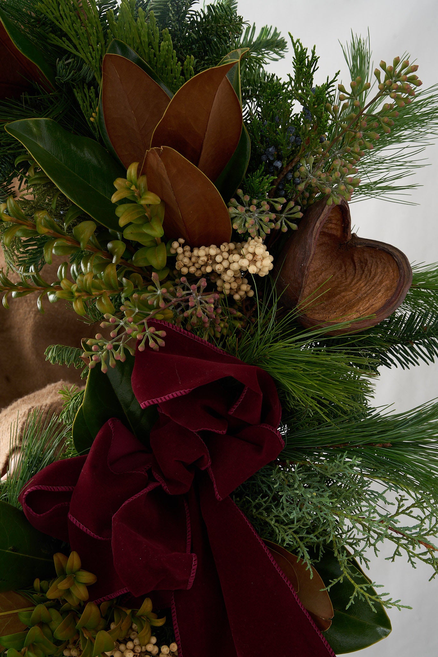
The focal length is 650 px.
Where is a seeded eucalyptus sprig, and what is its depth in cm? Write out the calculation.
Pixel: (159, 308)
Edge pixels: (82, 346), (220, 299)
Size in pixels = √((220 - 82)² + (346 - 299)²) = 146 px
Actual size ≈ 11.0 cm
Depth = focal length × actual size / size in pixels = 650 × 11.0 / 146 = 49.0 cm
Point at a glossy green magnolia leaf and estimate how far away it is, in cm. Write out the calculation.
Pixel: (72, 166)
Edge pixels: (21, 120), (118, 225)
Size in pixels = √((118 - 21)² + (225 - 120)²) = 143 px
Actual size ≈ 10.7 cm
Depth = focal length × actual size / size in pixels = 650 × 10.7 / 143 = 48.6 cm
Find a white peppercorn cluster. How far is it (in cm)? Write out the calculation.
Pixel: (225, 263)
Edge pixels: (170, 251), (271, 268)
Size in pixels = √((271 - 170)² + (268 - 251)²) = 102 px
Actual size ≈ 7.9 cm
Depth = focal length × actual size / size in pixels = 650 × 7.9 / 102 = 50.3 cm
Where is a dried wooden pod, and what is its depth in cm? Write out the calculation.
Pixel: (340, 272)
Edge pixels: (288, 241), (398, 307)
Size in pixels = √((398 - 288)² + (307 - 241)²) = 128 px
Actual size ≈ 10.2 cm
Depth = focal length × actual size / size in pixels = 650 × 10.2 / 128 = 51.8 cm
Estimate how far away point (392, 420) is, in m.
0.547
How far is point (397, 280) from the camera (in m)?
0.503
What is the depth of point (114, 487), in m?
0.491
